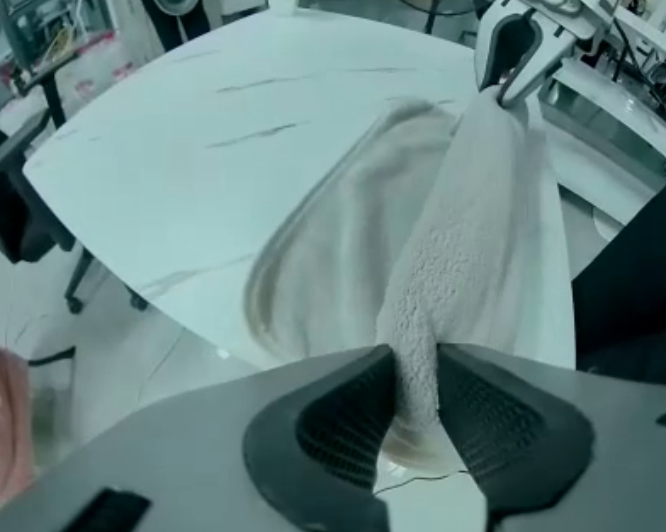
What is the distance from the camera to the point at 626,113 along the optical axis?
21.18 inches

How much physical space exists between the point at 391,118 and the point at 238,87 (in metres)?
0.217

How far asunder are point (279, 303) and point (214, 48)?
0.503 metres

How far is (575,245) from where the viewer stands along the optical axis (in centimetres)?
92.7

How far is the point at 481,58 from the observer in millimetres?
177

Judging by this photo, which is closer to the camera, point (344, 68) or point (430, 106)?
point (430, 106)

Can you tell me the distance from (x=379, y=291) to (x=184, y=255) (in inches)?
5.77

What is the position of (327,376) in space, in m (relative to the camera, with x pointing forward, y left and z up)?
(0.088, 0.003, -0.038)

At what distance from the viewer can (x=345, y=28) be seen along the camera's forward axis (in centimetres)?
42.4

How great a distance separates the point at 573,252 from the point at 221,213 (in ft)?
4.756

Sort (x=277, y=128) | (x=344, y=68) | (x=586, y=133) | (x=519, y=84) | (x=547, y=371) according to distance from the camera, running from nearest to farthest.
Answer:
(x=547, y=371), (x=519, y=84), (x=277, y=128), (x=344, y=68), (x=586, y=133)

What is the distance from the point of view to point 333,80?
0.306 meters

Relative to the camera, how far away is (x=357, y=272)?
17.7 cm

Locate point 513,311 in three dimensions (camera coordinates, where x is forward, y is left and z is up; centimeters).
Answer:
(15.7, -12.8, -3.9)

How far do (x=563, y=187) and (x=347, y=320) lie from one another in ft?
5.562

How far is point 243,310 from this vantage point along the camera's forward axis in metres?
0.174

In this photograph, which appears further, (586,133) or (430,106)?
(586,133)

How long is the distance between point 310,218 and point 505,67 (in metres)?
0.264

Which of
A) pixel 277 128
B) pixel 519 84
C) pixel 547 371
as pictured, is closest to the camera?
pixel 547 371

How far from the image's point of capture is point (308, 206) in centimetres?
20.4

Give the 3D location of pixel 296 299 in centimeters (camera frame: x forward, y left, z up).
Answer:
(17.3, 2.4, -2.2)

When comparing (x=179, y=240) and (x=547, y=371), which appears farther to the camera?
(x=179, y=240)

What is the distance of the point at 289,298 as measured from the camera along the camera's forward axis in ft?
0.571
